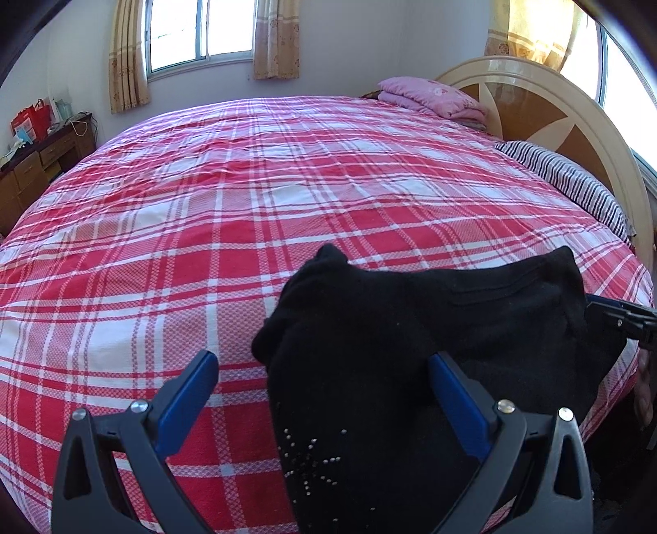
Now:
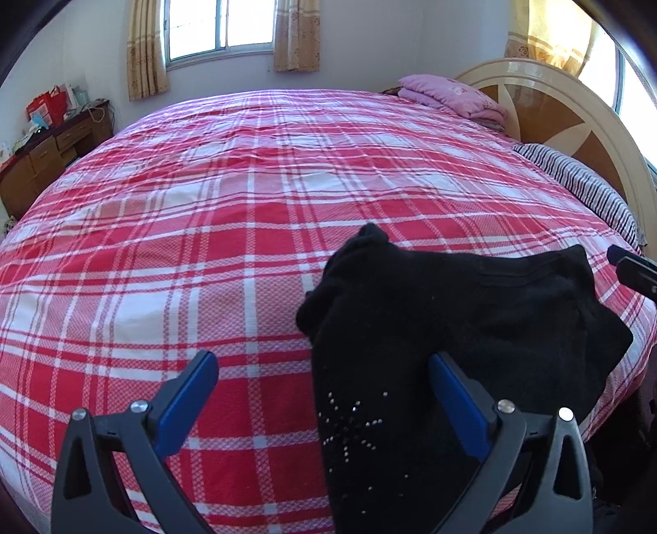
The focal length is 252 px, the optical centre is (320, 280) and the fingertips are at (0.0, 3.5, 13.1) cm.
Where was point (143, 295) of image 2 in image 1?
[113, 323]
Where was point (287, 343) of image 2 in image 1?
[249, 371]
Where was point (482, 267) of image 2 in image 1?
[455, 284]
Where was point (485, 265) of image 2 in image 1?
[459, 282]
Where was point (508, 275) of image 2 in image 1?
[487, 289]
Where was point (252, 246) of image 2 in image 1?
[216, 269]
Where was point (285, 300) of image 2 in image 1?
[247, 327]
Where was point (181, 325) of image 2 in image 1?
[148, 354]
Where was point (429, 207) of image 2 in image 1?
[403, 215]
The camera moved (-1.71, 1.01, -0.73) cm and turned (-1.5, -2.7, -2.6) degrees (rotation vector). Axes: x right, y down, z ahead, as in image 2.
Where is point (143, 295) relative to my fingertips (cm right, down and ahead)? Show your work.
Match in image 1: (113, 323)
Lens distortion: too large to triangulate
Depth by eye ≈ 15.0 cm
Right of the camera ≈ -12.9 cm
Down from the camera ≈ 1.1 cm
From the fingertips = (right, down, depth) − fingertips = (-12.9, 1.1, 15.0) − (0.0, 3.5, 13.1) = (-12.9, -2.4, 1.9) cm
Between the fingers? no
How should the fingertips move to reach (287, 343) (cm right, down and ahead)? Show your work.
Match in image 1: (249, 371)
Lens distortion: too large to triangulate
Depth by eye ≈ 14.5 cm
Right of the camera = (x − centre x) × depth ÷ focal length = (287 − 320) × 14.5 ÷ 252 = -1.9 cm
Down from the camera = (y − centre y) × depth ÷ focal length = (343 − 280) × 14.5 ÷ 252 = 3.6 cm
From the fingertips = (right, down, depth) − fingertips = (-1.9, 3.6, 14.5) − (0.0, 3.5, 13.1) = (-1.9, 0.1, 1.4) cm
Between the fingers? maybe
